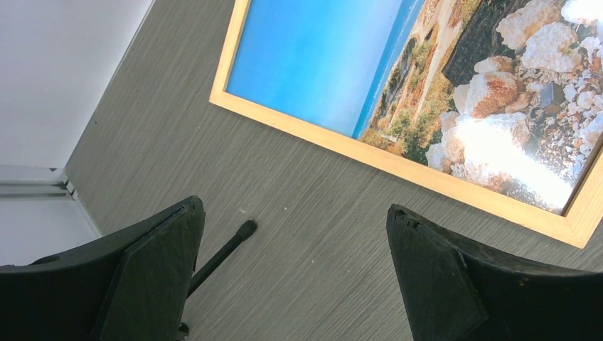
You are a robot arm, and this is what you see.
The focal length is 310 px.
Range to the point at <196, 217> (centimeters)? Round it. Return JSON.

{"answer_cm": 14}

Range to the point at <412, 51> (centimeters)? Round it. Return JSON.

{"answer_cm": 33}

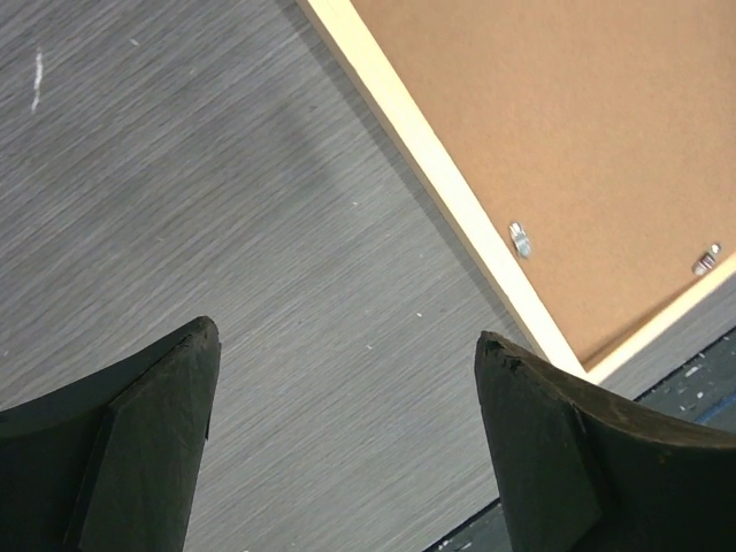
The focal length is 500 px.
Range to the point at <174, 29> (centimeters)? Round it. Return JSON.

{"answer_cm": 21}

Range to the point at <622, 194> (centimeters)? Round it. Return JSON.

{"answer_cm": 29}

